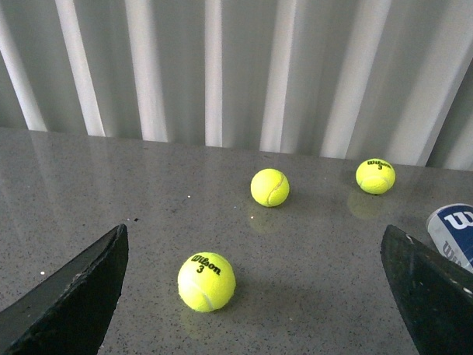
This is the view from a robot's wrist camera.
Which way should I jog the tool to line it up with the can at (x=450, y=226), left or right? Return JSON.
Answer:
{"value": "right"}
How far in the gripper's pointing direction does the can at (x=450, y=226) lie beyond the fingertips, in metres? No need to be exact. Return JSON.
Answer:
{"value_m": 0.24}
